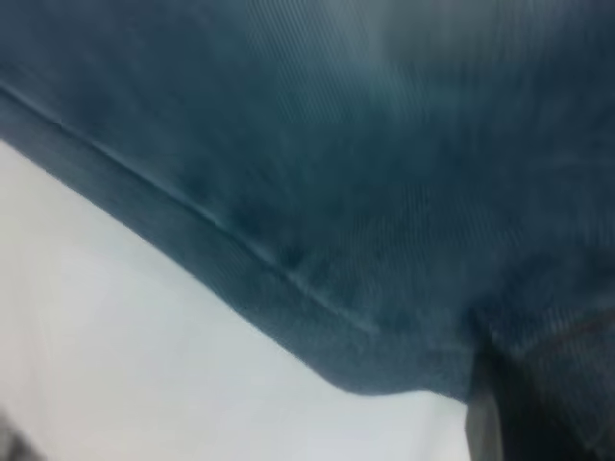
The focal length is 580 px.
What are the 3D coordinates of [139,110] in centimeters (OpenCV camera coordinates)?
(-4.5, -3.5, 16.4)

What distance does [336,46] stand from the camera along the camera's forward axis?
0.488 feet

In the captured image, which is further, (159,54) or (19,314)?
(19,314)

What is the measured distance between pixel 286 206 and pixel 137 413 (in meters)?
0.096

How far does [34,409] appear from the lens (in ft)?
0.704

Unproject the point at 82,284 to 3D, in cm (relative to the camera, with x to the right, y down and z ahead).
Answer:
(-7.2, 1.6, 19.3)

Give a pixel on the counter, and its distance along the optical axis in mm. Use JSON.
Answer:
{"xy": [116, 365], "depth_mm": 201}

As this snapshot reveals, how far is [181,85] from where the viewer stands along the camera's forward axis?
0.159 m

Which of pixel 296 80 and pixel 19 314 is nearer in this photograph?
pixel 296 80

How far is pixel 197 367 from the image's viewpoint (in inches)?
7.77

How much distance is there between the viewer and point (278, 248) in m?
0.175

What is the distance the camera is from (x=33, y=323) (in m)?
0.201

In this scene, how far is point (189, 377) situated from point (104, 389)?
0.032 metres

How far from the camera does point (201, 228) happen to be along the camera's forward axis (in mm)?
176

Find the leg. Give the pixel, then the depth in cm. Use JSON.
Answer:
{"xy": [365, 193], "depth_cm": 16.4}

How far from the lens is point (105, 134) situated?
0.170 meters

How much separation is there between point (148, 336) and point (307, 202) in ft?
0.243

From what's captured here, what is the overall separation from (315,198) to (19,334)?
11.6cm
